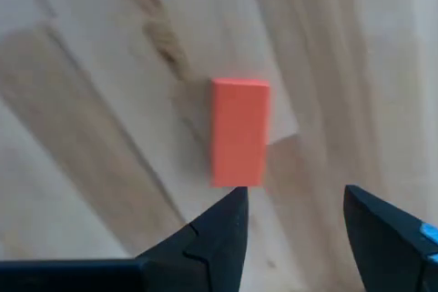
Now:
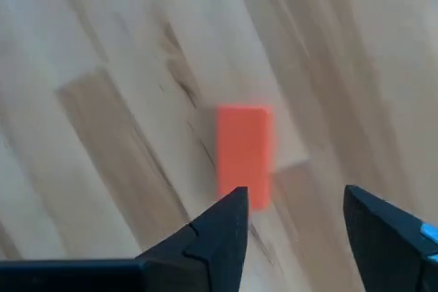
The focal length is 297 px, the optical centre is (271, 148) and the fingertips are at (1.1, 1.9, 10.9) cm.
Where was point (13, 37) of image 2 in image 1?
out of view
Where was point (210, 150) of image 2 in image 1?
[200, 129]
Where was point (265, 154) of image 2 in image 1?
[263, 134]
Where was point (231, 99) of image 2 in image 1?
[223, 72]
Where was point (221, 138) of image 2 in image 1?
[219, 118]
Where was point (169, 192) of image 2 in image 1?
[146, 172]
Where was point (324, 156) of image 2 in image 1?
[312, 131]
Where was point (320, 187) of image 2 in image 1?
[307, 162]
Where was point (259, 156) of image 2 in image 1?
[257, 137]
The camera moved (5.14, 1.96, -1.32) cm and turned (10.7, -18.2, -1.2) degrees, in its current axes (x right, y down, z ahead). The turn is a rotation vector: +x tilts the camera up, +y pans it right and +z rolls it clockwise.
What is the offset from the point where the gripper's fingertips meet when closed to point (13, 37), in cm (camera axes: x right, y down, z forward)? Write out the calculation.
Match in image 1: out of view, so can't triangulate
Estimated depth: about 18.1 cm
Right of the camera: about -16.0 cm
Down from the camera: about -6.8 cm
Offset = (right, down, depth) - fingertips = (-16.0, -6.8, 18.1) - (1.1, 1.9, 10.9) = (-17.1, -8.7, 7.2) cm
Between the fingers? no
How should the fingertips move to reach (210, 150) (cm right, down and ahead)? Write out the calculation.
Match in image 1: (200, 129)
Lens distortion: small
Corrected for the turn = (200, 129) rotated by (-10.7, 18.2, 1.2) degrees = (296, 184)
Parallax in x = 296 - 210 = 86 px
Pixels from centre = 296 - 271 = 25 px
Depth = (focal length * move right - pixels from centre * move ahead) / parallax = (297 * 5.14 - 25 * (-1.32)) / 86 = (1526.58 - (-33)) / 86 = 1559.58 / 86 = 18.1 cm
Right of the camera = (x - centre x) * depth / focal length = (210 - 271) * 18.1 / 297 = -3.7 cm
Down from the camera = (y - centre y) * depth / focal length = (150 - 148) * 18.1 / 297 = 0.1 cm
Offset = (right, down, depth) - fingertips = (-3.7, 0.1, 18.1) - (1.1, 1.9, 10.9) = (-4.8, -1.8, 7.2) cm
Between the fingers? no
